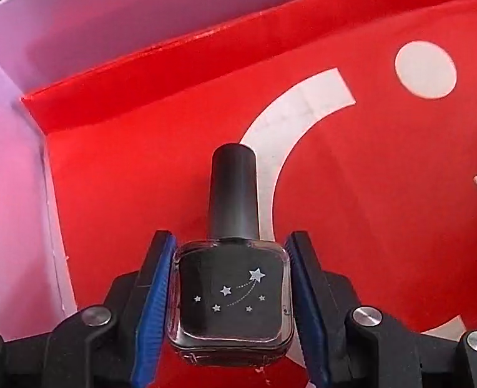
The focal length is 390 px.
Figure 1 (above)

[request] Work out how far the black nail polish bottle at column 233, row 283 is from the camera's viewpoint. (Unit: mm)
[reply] 105 mm.
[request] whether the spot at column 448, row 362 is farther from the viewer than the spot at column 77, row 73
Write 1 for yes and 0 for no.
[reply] 0
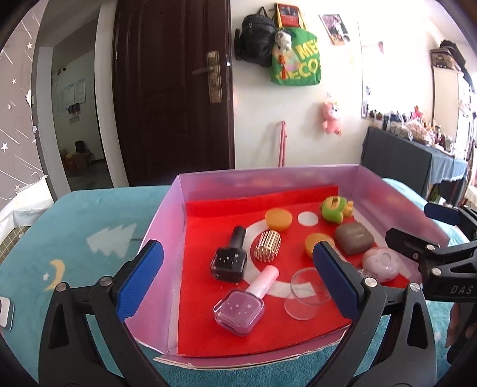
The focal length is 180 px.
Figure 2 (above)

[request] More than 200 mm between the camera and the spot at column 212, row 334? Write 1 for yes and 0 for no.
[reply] 0
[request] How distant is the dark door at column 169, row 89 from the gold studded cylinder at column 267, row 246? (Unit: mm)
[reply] 935 mm.
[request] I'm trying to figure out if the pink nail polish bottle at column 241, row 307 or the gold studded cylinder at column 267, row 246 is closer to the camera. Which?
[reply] The pink nail polish bottle.
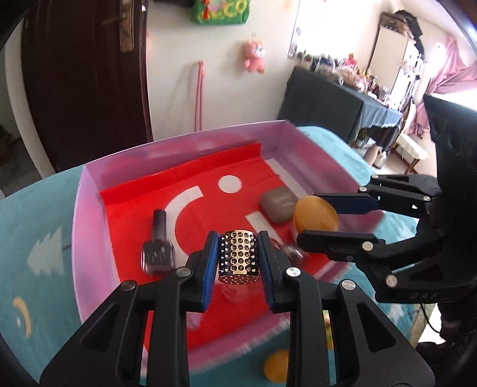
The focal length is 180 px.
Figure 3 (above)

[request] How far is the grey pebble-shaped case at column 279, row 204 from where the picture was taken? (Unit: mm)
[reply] 226 mm.
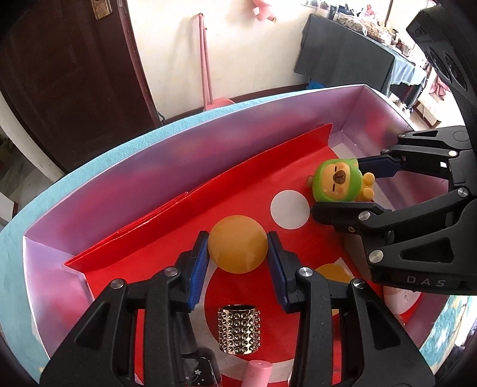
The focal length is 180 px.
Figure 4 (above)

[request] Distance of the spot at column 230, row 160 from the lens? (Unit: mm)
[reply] 119 mm.
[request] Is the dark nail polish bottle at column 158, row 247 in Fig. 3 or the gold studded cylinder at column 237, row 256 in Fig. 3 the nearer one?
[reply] The gold studded cylinder.
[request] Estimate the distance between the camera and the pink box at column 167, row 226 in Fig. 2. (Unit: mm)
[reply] 190 mm.
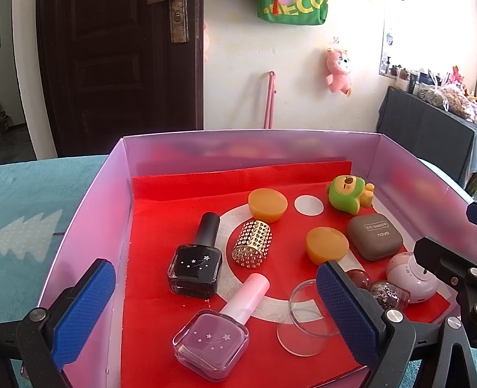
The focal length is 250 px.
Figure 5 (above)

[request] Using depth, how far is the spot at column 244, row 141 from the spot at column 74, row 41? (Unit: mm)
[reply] 995 mm.
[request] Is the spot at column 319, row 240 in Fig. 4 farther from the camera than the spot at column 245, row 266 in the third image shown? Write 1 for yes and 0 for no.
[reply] 1
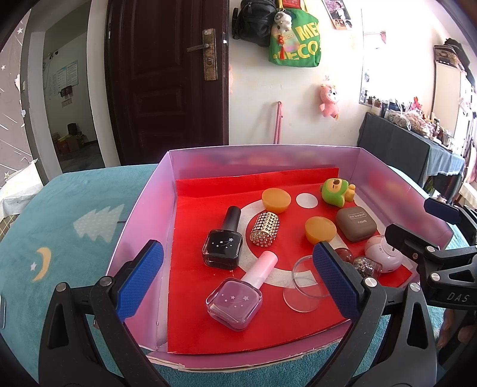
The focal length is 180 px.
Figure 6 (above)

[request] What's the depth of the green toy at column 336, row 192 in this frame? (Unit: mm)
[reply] 215 mm.
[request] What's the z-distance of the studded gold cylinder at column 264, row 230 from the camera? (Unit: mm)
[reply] 175 mm.
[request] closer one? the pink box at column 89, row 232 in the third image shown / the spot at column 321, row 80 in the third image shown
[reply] The pink box at column 89, row 232 in the third image shown.
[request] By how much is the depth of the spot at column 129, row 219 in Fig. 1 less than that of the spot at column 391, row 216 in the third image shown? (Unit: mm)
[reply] 115 mm.
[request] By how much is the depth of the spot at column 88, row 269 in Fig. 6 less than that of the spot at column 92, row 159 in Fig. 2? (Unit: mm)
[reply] 2899 mm.
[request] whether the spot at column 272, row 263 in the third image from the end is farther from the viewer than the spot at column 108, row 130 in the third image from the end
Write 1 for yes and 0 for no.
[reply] 0
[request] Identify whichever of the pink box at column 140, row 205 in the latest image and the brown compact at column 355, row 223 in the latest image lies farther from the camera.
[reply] The brown compact.
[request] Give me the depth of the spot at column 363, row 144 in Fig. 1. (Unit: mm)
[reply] 153 mm.
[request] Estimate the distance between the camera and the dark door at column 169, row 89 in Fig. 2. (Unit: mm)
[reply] 810 mm.
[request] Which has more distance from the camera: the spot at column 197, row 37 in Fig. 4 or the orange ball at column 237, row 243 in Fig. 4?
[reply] The spot at column 197, row 37 in Fig. 4.
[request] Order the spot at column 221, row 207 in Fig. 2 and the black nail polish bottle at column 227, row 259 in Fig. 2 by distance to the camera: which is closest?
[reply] The black nail polish bottle at column 227, row 259 in Fig. 2.
